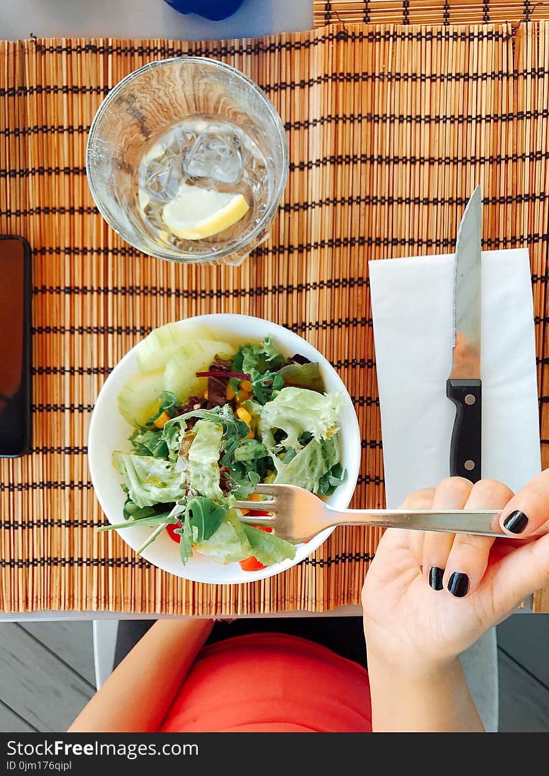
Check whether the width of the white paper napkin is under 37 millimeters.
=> No
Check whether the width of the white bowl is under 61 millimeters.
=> No
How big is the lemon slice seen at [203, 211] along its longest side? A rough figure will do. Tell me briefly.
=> 49 millimeters, roughly.
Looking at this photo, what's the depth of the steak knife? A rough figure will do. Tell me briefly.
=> The camera is 521 millimeters from the steak knife.
